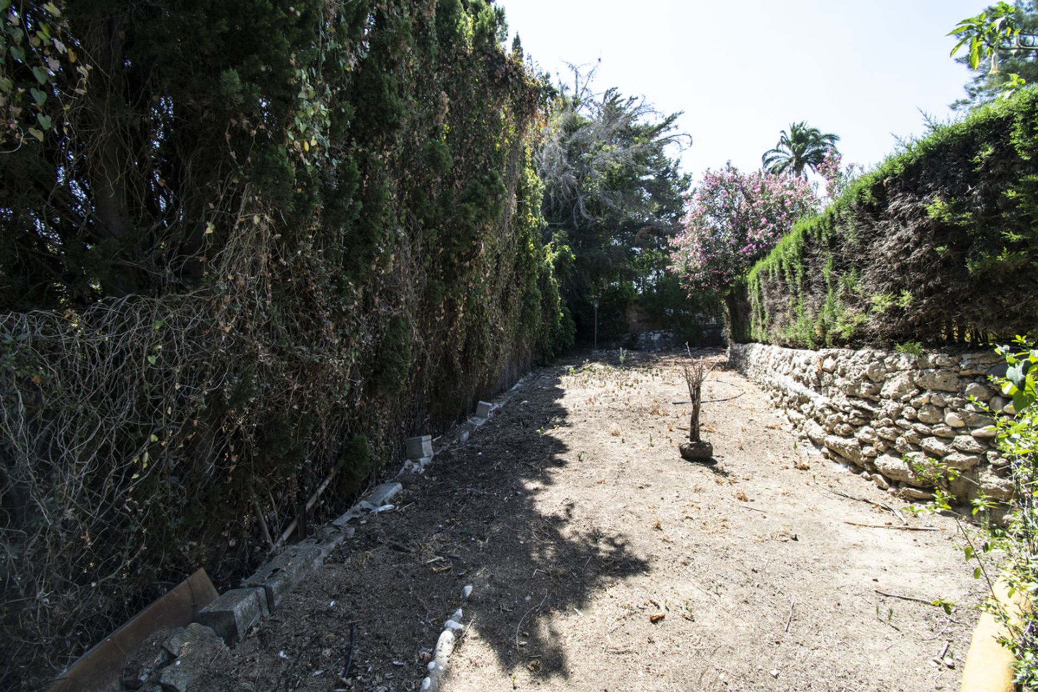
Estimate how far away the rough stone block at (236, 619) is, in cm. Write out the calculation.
Edge pixels: (215, 633), (264, 589)
Physical span ≈ 32.2 cm
Apparent span = √((264 - 215)² + (633 - 589)²) = 66 px
Focal length ≈ 490 px
Distance from the camera = focal length · physical span / apparent span = 490 · 32.2 / 66 = 239.1 cm
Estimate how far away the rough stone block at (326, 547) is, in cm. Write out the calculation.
Edge pixels: (313, 561), (349, 527)
Physical span ≈ 33.1 cm
Apparent span = √((349 - 313)² + (561 - 527)²) = 50 px
Distance from the camera = focal length · physical span / apparent span = 490 · 33.1 / 50 = 324.4 cm
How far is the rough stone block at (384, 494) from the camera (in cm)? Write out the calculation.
Edge pixels: (371, 505), (398, 482)
Physical span ≈ 29.6 cm
Apparent span = √((398 - 371)² + (505 - 482)²) = 35 px
Distance from the camera = focal length · physical span / apparent span = 490 · 29.6 / 35 = 414.4 cm
